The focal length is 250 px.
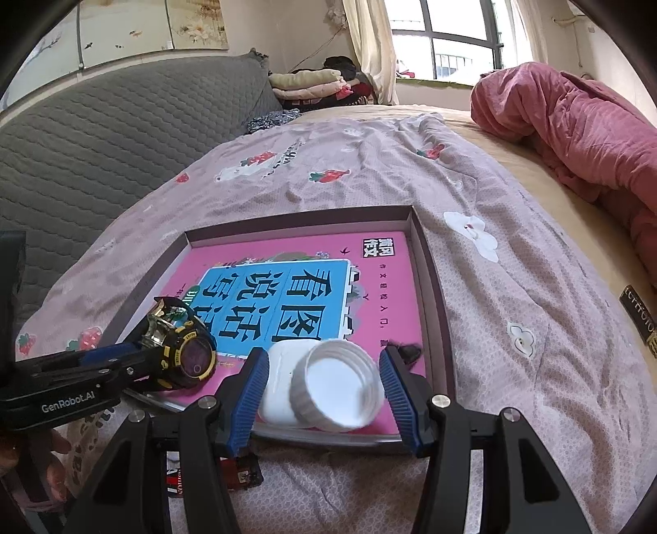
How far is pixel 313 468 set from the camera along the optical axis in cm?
12.2

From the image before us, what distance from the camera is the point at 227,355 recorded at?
0.605 feet

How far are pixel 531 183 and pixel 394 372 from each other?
0.542 meters

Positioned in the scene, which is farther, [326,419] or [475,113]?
[475,113]

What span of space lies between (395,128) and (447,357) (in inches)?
28.61

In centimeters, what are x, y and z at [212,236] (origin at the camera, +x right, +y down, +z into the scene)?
(-15.5, -6.9, 31.4)

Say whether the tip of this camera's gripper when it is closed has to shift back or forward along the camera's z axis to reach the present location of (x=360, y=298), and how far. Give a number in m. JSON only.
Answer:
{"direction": "forward", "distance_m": 0.078}

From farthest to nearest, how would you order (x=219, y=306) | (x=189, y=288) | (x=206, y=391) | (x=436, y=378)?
1. (x=189, y=288)
2. (x=219, y=306)
3. (x=206, y=391)
4. (x=436, y=378)

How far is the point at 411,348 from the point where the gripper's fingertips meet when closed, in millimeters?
63

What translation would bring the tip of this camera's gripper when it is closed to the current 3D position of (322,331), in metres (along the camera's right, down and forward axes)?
(-0.004, -0.003, 0.059)

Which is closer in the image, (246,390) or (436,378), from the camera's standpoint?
(246,390)

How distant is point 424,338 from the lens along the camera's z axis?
0.536ft

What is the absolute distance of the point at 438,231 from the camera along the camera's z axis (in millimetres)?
256

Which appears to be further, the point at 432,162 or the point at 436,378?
the point at 432,162

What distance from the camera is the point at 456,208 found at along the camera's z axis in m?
0.304

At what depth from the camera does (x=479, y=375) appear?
129mm

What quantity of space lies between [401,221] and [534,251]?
0.155 meters

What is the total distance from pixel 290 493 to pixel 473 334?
161mm

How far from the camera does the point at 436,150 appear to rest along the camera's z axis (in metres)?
0.453

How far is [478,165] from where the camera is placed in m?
0.339

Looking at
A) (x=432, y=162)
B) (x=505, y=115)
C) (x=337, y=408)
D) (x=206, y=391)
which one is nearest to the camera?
(x=337, y=408)

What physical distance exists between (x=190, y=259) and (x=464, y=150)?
517mm

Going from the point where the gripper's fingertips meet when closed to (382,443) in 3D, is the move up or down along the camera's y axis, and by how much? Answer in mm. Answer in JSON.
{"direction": "down", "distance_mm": 36}

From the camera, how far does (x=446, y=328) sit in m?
0.138

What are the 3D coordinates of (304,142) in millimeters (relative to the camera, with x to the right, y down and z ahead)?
(-60, -403, 617)

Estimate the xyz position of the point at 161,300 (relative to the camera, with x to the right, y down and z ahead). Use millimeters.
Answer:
(-170, 13, 221)

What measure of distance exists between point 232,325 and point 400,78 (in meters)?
2.952
